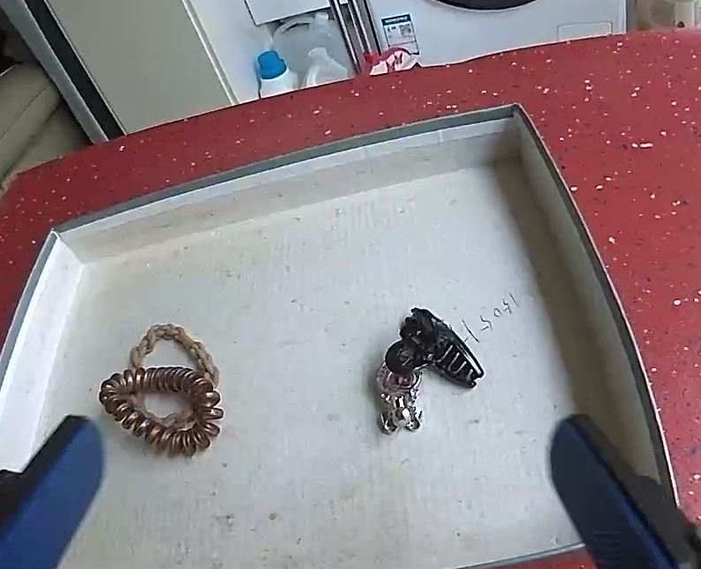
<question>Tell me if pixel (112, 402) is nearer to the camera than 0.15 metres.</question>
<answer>No</answer>
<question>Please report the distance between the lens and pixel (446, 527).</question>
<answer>Maybe 0.179 metres.</answer>
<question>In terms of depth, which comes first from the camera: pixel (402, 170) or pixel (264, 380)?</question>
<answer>Pixel (264, 380) sits closer.</answer>
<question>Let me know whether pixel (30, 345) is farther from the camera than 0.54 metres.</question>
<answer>No</answer>
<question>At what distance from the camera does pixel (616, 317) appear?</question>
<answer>Looks like 0.178 metres.</answer>
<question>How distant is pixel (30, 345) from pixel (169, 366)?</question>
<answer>Roughly 0.094 metres.</answer>
